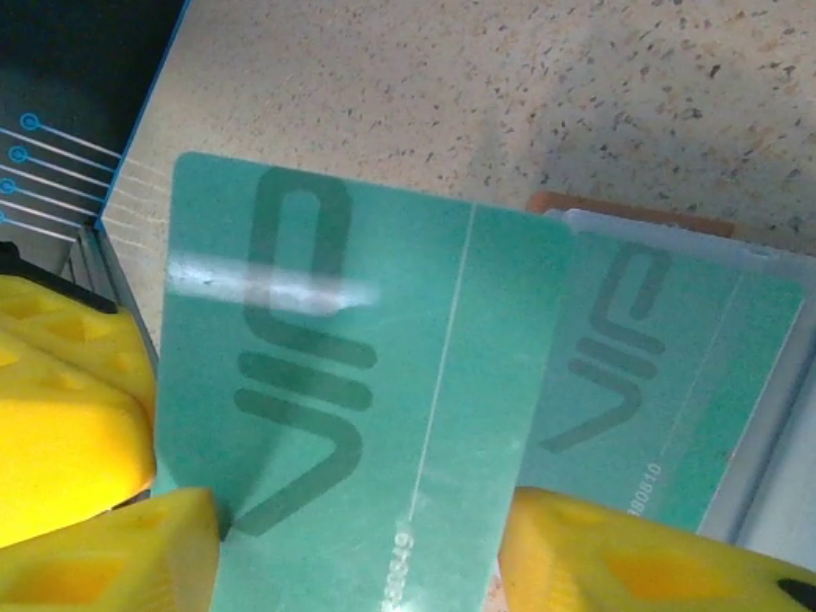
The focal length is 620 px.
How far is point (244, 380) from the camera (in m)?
0.089
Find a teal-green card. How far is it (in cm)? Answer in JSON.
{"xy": [361, 330], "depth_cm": 8.2}
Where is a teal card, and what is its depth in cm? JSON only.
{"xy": [667, 342], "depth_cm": 13.8}
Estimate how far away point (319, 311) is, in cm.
8.3
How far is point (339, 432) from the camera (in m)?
0.085
